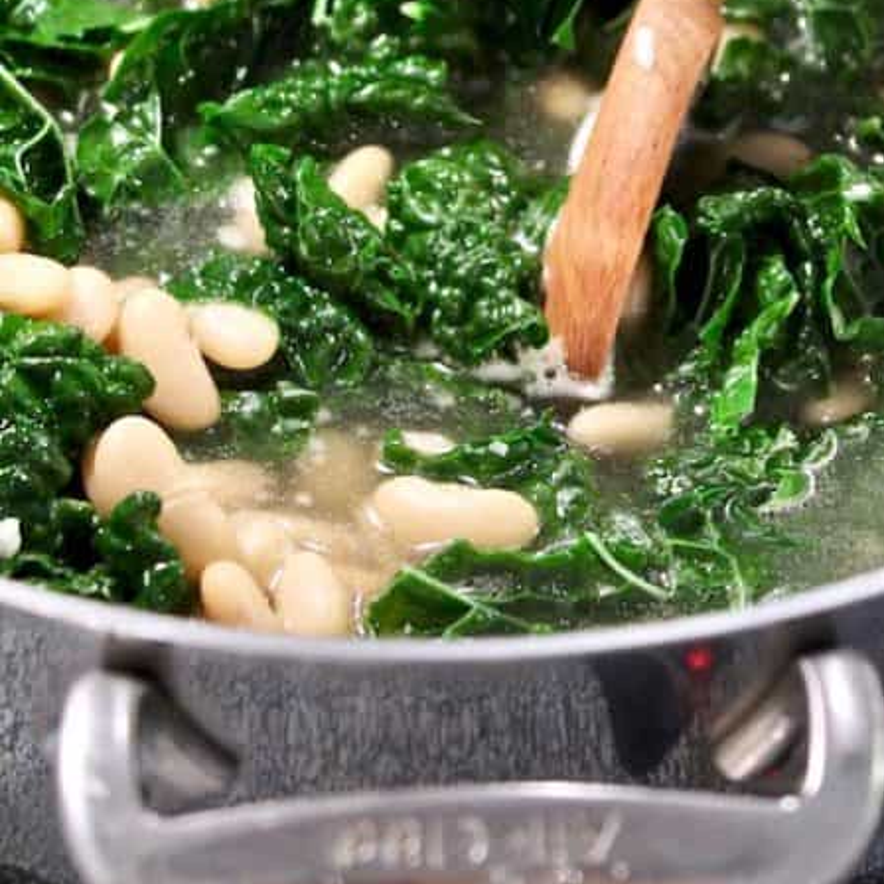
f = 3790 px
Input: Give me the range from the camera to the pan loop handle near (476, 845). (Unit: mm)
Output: Roughly 426 millimetres.
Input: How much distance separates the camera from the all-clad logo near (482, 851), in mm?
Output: Roughly 426 millimetres from the viewpoint.
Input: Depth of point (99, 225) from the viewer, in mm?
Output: Maybe 605 millimetres.
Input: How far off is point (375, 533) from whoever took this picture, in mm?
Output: 549 millimetres or so.
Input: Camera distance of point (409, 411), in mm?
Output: It's about 574 millimetres away.
